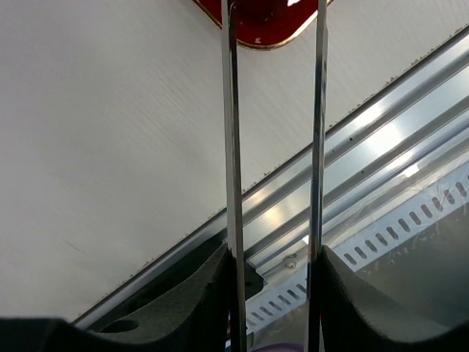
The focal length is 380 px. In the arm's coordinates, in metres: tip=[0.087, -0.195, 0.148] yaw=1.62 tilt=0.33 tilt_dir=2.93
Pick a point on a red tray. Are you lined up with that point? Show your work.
Red tray: at (278, 8)
Where the gripper would land: (257, 128)
Offset right in the image: about 0.014 m
Offset up in the image: about 0.077 m
Image right, in the arm's axes = (cos(yaw), sin(yaw)) = (cos(1.62), sin(1.62)) = (-0.049, 0.999)
Image up, in the arm's axes = (-sin(yaw), cos(yaw)) = (-0.999, -0.049)
Move = offset right * image right + offset up * image up = 0.014 * (-0.049, 0.999) + 0.077 * (-0.999, -0.049) = (-0.078, 0.010) m
Target = tip + move = (0.087, -0.195) + (-0.078, 0.010) = (0.009, -0.185) m
Length of the move = sqrt((-0.078)^2 + 0.010^2) = 0.079 m
Lined up (within 0.02 m)? 0.079 >= 0.02, so no
